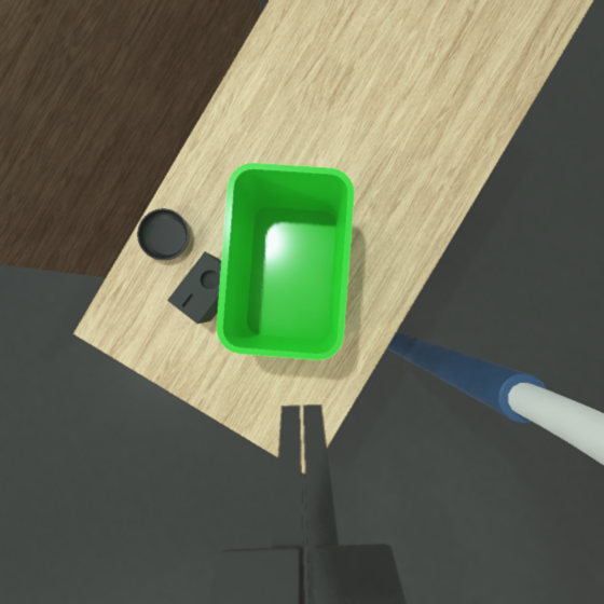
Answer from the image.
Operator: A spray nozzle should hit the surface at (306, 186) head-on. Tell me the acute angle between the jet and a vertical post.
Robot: 90°
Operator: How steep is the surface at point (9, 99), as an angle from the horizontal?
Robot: 90°
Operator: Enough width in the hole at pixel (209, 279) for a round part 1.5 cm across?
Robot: Yes
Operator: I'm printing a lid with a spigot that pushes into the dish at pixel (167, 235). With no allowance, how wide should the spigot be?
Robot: 9.1 cm
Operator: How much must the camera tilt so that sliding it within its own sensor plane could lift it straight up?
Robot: 89°
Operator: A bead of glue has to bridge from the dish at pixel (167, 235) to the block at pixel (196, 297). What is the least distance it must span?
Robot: 5.0 cm
